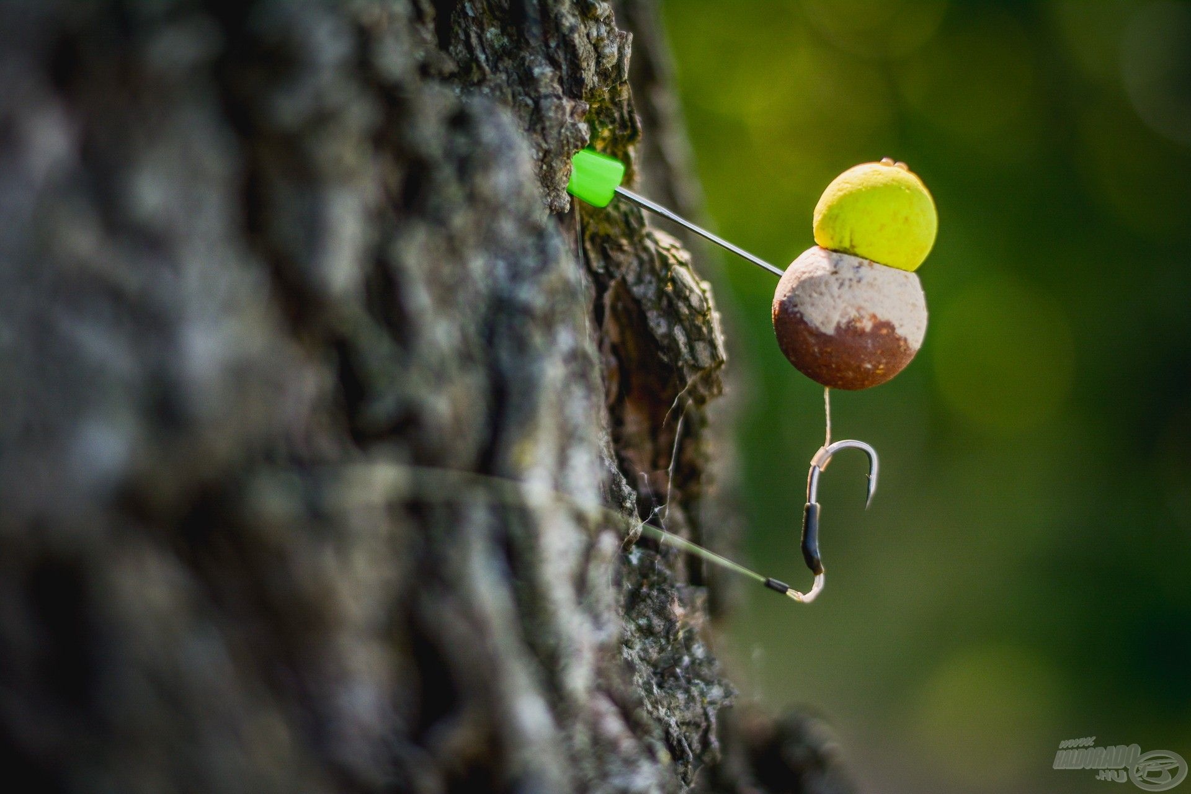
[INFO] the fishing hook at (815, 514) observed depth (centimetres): 12.1
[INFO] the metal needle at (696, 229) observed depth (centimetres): 11.6
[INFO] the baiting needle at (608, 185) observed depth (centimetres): 10.8
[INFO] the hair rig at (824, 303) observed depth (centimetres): 11.0
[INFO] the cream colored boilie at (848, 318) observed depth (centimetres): 10.9
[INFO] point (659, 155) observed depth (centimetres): 16.5
